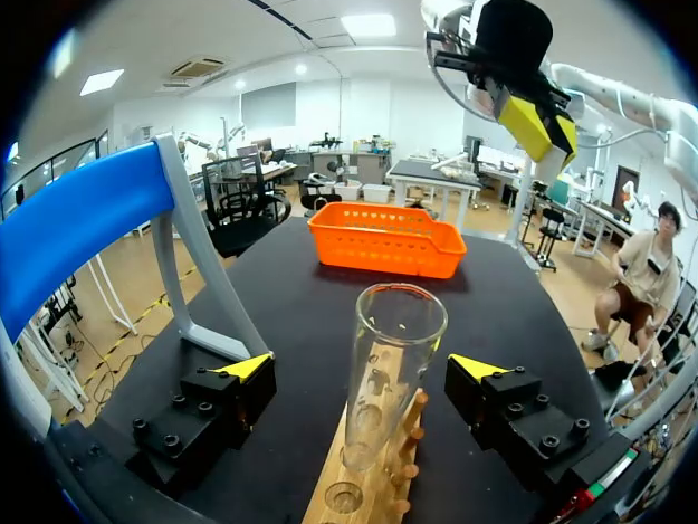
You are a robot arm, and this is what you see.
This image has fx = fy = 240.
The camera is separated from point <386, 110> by 4.20 m.
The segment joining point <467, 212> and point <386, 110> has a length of 2.78 m.
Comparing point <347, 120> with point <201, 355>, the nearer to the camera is point <201, 355>.
